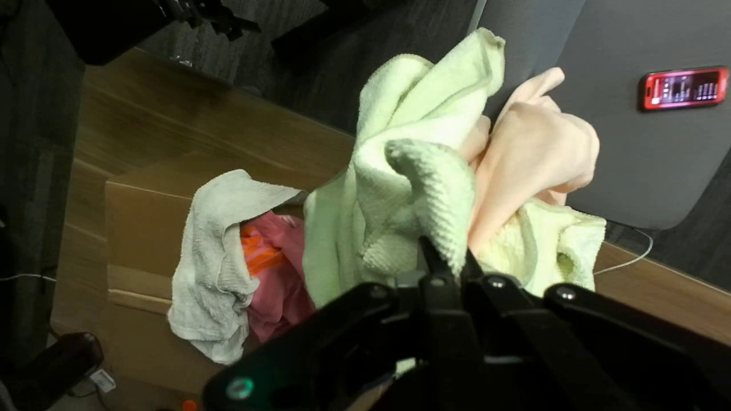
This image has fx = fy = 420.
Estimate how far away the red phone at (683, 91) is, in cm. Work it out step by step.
Real size ≈ 7.5 cm
Edge pixels: (681, 70), (685, 108)
Size in pixels = √((685 - 681)² + (108 - 70)²) = 38 px
Distance from the camera = focal length · real size / size in pixels = 420 · 7.5 / 38 = 82.9 cm
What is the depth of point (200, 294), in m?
0.582
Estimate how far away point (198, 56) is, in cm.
154.6
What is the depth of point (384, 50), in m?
1.454
